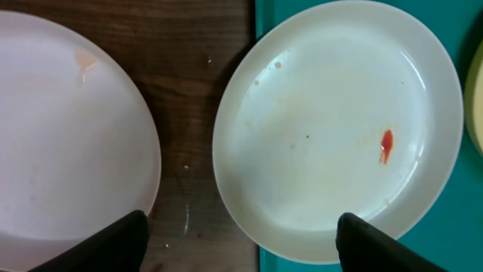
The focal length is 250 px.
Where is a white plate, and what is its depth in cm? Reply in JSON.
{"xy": [346, 78], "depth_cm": 17.9}
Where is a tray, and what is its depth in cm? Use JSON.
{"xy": [445, 237], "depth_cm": 22.8}
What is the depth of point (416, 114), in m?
0.187
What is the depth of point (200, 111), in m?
0.191
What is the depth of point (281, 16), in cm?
17.9
